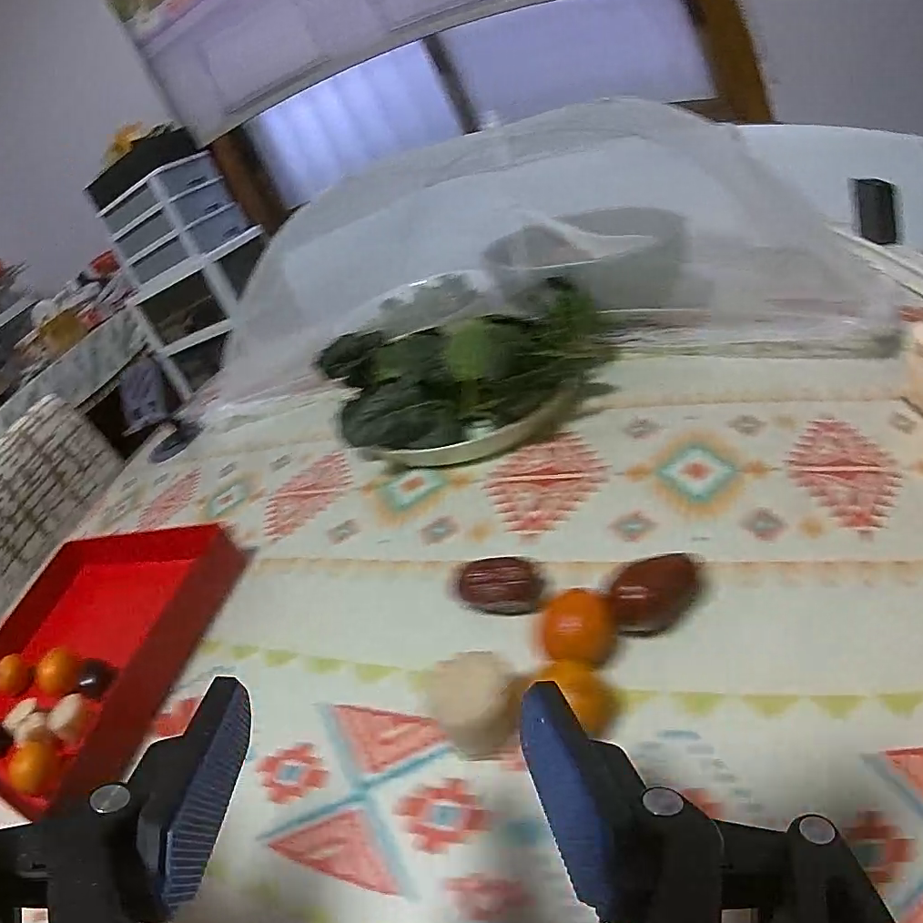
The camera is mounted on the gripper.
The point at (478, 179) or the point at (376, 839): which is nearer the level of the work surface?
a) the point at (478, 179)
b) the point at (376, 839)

b)

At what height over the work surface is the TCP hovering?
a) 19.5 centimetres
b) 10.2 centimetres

b)

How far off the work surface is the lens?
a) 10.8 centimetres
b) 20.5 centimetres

b)

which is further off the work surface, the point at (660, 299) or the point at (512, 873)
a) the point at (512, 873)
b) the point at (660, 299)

b)

